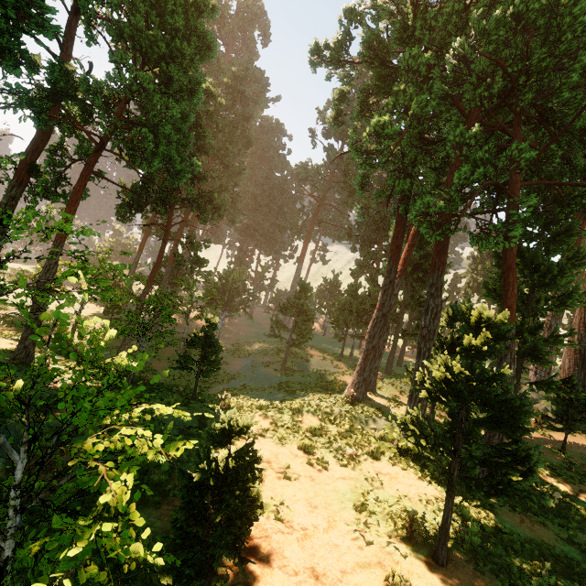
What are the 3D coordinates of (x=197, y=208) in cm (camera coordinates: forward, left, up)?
(2245, 733, 649)

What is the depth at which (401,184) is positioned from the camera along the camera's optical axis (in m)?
13.1

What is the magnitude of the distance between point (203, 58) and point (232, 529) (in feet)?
70.9

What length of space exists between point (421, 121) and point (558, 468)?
1649 cm

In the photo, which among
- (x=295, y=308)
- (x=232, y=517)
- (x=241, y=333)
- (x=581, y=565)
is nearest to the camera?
(x=232, y=517)

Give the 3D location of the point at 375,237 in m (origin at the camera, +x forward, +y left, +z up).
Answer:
(42.47, -12.01, 8.03)

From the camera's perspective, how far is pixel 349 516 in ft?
26.1

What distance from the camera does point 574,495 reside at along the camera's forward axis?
11047 millimetres

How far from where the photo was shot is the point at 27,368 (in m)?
13.8

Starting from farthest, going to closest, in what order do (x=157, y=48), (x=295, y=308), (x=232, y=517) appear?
(x=295, y=308)
(x=157, y=48)
(x=232, y=517)

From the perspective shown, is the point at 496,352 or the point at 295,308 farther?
the point at 295,308

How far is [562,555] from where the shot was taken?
789 centimetres

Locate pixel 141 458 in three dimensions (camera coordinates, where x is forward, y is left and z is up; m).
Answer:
(3.73, 1.93, -2.11)

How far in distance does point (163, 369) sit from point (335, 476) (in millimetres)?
20312

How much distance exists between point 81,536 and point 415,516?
8807 mm

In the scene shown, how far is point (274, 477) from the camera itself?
29.7ft

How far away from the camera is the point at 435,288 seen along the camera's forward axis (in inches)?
469

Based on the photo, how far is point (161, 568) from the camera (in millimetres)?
4633

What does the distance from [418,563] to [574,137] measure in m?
15.8

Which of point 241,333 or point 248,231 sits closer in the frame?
point 241,333

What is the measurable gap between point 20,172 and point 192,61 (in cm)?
1174

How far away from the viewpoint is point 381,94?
16.7m

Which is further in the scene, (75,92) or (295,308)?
(295,308)
